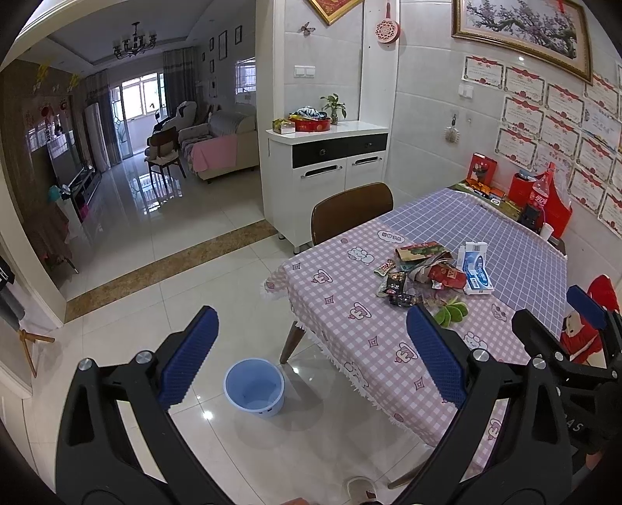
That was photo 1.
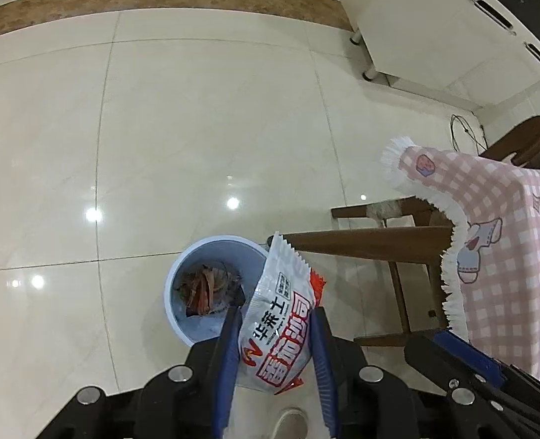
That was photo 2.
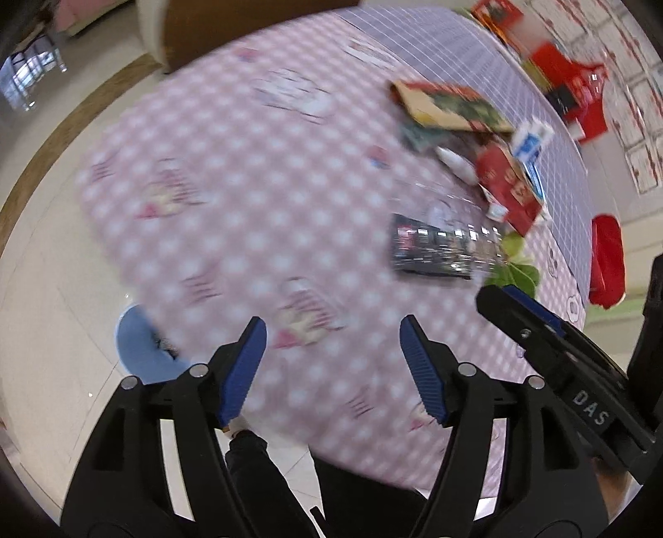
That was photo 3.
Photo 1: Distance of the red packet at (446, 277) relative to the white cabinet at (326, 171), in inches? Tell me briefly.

Best guess: 45.3 inches.

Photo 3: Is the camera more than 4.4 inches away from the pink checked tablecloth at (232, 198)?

Yep

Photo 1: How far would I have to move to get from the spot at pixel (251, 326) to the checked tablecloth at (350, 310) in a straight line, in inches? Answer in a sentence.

It's about 36.4 inches.

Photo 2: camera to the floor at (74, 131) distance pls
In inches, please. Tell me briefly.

31.0 inches, roughly.

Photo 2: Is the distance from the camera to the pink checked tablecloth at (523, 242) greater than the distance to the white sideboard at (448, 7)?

Nope

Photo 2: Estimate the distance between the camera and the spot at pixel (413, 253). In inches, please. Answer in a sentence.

The camera is 18.0 inches from the spot at pixel (413, 253).

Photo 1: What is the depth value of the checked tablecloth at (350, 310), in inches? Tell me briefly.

Roughly 21.9 inches from the viewpoint.

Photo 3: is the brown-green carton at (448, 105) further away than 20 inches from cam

Nope

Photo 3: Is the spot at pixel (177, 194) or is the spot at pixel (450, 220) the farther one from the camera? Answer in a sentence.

The spot at pixel (450, 220) is further away.

